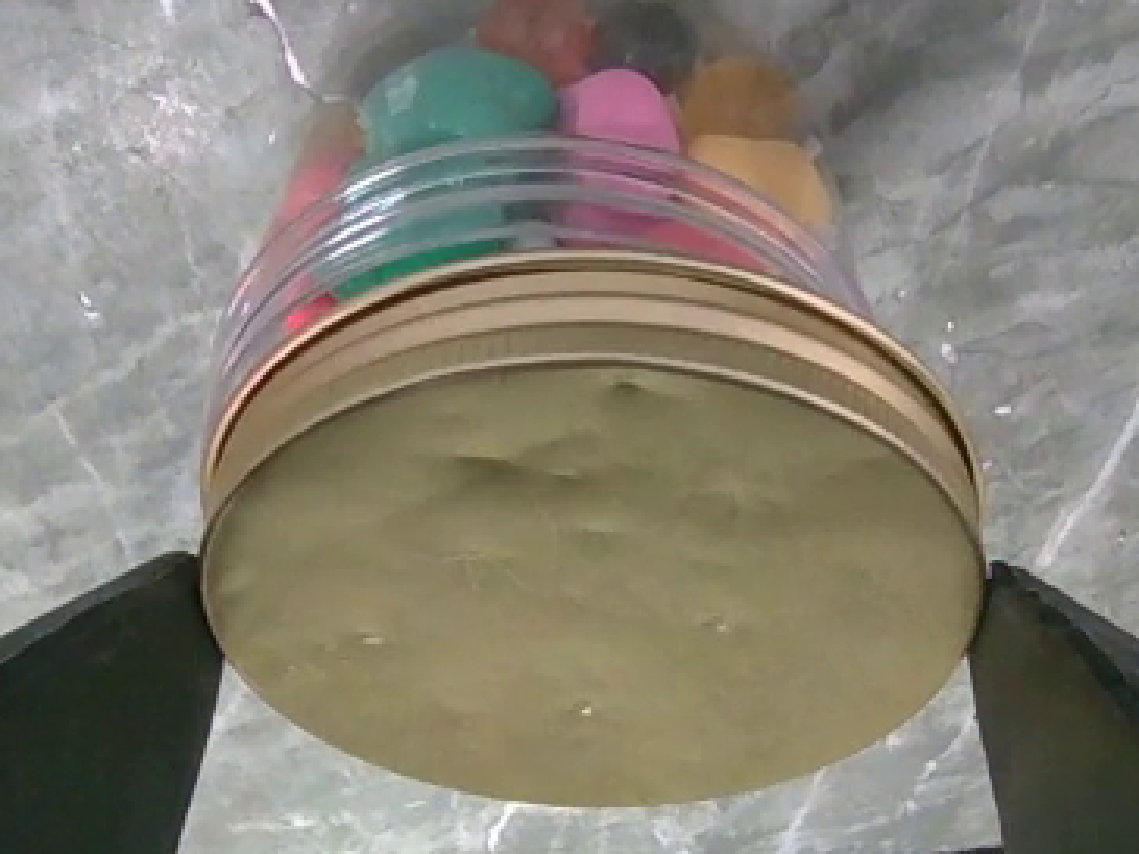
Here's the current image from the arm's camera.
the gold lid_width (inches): 2.9
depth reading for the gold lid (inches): 5.3
